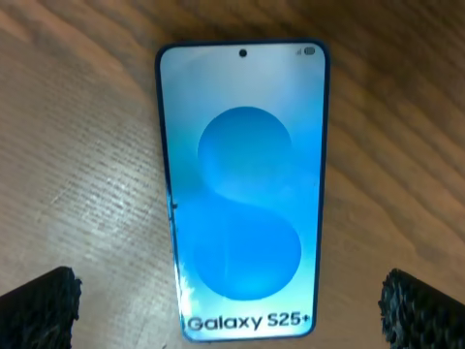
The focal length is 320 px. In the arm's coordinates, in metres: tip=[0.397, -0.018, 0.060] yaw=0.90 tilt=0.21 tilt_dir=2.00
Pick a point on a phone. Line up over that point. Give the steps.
Phone: pixel (244, 90)
Where the gripper would land: (219, 209)
Gap right in the image ~ 0.011 m
Gap up in the image ~ 0.057 m
Image right, in the arm's axes = (cos(yaw), sin(yaw)) = (cos(0.90), sin(0.90)) = (0.622, 0.783)
Image up, in the arm's axes = (-sin(yaw), cos(yaw)) = (-0.783, 0.622)
Move = gap right * image right + gap up * image up = 0.011 * (0.622, 0.783) + 0.057 * (-0.783, 0.622) = (-0.038, 0.044) m
Target = tip + move = (0.397, -0.018) + (-0.038, 0.044) = (0.359, 0.026) m
Distance to move = sqrt((-0.038)**2 + 0.044**2) = 0.058 m
Lined up already (within 0.02 m)? 0.058 >= 0.02, so no
